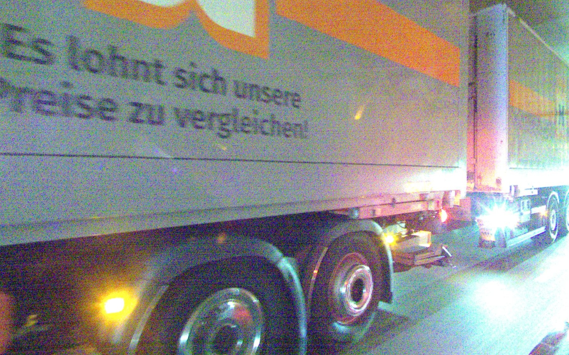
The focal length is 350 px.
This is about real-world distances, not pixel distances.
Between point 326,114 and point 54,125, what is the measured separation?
175 centimetres

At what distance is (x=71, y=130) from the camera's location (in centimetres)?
141

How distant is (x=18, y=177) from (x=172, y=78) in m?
0.77

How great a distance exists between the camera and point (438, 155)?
3.85 meters

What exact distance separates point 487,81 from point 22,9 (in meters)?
6.03

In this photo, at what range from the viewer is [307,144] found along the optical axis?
8.05 ft

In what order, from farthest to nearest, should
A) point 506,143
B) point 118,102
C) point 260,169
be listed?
point 506,143 → point 260,169 → point 118,102

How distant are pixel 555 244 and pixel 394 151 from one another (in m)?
6.34

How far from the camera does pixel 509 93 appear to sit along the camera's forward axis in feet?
17.7

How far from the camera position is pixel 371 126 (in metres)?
2.96

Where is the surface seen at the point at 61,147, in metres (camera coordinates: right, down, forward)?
(-0.94, -0.12, 1.43)

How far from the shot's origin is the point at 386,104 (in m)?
3.12

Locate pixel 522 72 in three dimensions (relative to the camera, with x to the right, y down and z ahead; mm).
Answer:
(3573, -1530, 5405)

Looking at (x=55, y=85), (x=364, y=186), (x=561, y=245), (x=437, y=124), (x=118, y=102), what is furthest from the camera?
(x=561, y=245)

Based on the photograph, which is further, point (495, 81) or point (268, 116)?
point (495, 81)

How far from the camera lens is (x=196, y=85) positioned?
1.78 m

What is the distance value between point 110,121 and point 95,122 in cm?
7

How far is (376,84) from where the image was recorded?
2993 mm

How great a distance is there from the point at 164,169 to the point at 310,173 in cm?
112

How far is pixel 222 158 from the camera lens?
6.14ft

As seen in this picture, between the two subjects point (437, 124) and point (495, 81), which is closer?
point (437, 124)

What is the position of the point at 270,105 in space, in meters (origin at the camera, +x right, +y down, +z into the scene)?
(-0.09, -0.44, 2.20)

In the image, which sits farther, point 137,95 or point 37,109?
point 137,95
